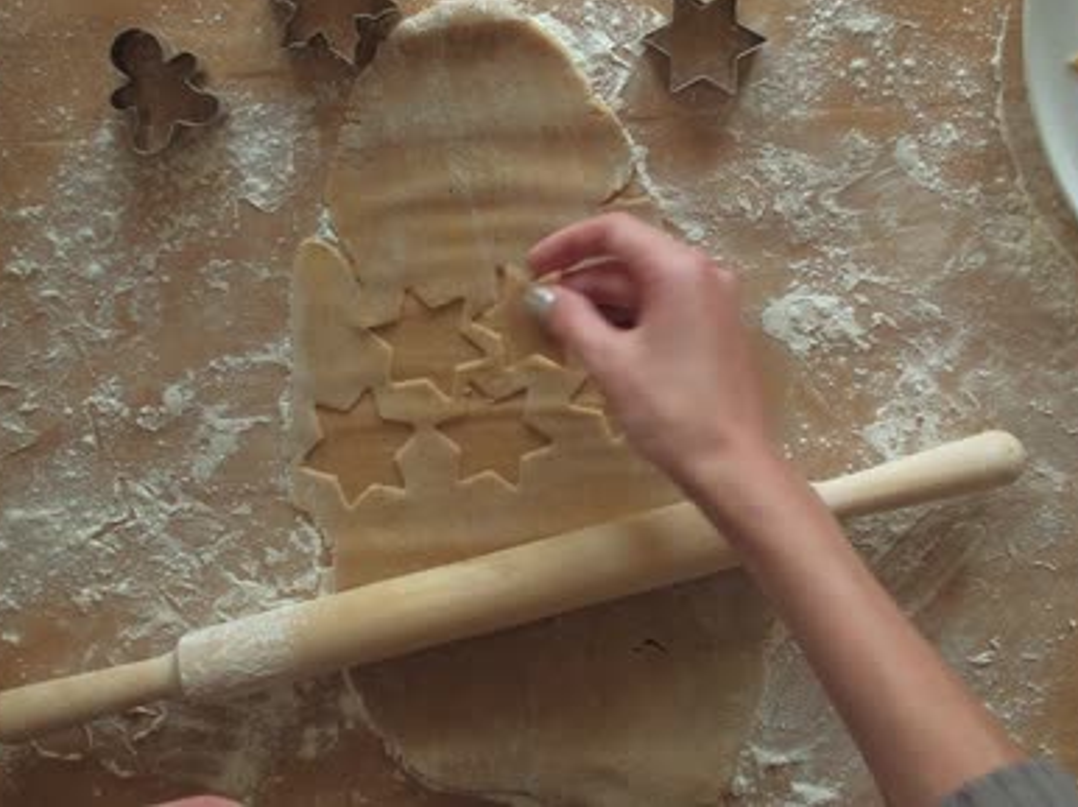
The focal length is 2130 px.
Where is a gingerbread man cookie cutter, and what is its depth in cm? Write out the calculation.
Pixel: (157, 90)
Opposite edges: (127, 29), (177, 129)
Size in pixels = sqrt((177 - 127)^2 + (129 - 29)^2) = 112 px
Physical size: about 4.7 cm
Distance = focal length * physical size / size in pixels = 2130 * 4.7 / 112 = 89.4 cm
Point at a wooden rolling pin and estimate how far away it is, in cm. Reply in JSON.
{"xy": [473, 598], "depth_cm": 83.4}
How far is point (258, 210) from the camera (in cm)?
89.7
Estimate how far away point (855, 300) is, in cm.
88.4
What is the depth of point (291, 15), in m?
0.90
